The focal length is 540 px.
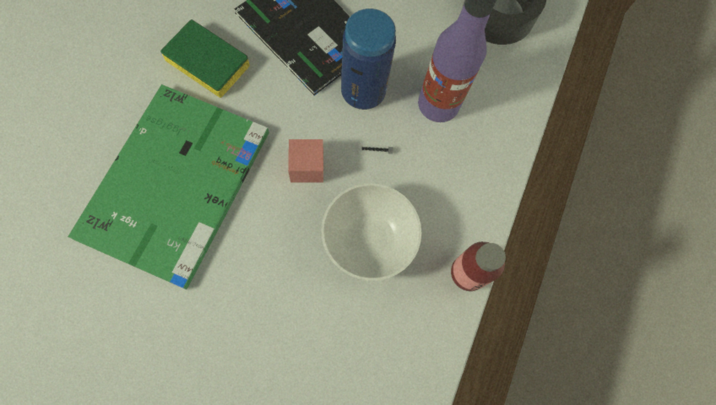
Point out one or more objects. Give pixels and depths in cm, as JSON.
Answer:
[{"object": "bottle", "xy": [478, 266], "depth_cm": 61.0}, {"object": "sponge", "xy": [205, 58], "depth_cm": 74.3}, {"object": "bowl", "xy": [371, 231], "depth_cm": 70.2}, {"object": "book", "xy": [170, 186], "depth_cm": 69.6}]

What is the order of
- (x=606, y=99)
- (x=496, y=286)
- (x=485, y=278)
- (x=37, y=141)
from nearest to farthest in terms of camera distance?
(x=485, y=278), (x=37, y=141), (x=496, y=286), (x=606, y=99)

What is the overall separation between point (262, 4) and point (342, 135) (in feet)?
0.77

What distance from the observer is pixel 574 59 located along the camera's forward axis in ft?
5.88

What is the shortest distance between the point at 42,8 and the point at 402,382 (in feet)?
2.38

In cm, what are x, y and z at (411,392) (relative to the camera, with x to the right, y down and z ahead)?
(6.4, 22.8, 64.9)

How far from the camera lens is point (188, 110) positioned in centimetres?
73.0

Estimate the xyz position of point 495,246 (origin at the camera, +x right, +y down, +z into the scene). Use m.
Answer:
(0.153, 0.049, 0.602)

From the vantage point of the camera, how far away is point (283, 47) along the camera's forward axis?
2.533 ft

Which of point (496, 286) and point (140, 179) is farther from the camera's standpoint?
point (496, 286)

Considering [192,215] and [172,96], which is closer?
[192,215]

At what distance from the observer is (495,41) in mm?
798

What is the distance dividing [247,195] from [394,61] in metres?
0.29

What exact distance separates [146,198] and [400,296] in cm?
34.6

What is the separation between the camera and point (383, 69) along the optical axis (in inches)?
26.22

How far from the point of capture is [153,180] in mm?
697

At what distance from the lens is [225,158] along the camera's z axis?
28.00 inches

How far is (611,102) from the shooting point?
1600 millimetres
